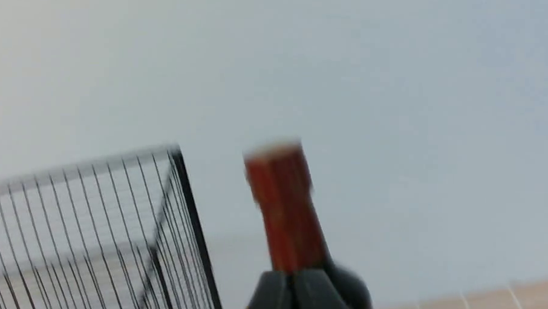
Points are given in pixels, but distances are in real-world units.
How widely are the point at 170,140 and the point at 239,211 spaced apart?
11.0cm

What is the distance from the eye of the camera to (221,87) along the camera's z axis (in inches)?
22.45

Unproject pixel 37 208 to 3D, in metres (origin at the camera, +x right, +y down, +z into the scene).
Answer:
(-0.267, 0.060, 0.615)

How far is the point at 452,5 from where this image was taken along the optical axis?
21.32 inches

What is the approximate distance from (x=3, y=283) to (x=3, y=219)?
0.080m

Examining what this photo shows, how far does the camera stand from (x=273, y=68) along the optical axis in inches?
22.20

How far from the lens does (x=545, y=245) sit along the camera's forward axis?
61.7cm

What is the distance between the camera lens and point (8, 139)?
1.939 feet

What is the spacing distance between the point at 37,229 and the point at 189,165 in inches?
7.62

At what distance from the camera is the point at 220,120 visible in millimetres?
581

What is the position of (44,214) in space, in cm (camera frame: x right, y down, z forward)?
(-26.0, 6.8, 61.6)

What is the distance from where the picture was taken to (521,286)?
60.6 centimetres

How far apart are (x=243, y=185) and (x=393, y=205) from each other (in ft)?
0.551

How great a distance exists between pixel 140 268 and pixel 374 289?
10.69 inches

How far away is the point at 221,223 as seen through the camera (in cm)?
61.9

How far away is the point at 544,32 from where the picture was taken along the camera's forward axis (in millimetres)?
547

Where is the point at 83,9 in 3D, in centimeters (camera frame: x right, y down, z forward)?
(-19.1, -14.5, 55.1)

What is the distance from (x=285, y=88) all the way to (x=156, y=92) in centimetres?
13.5
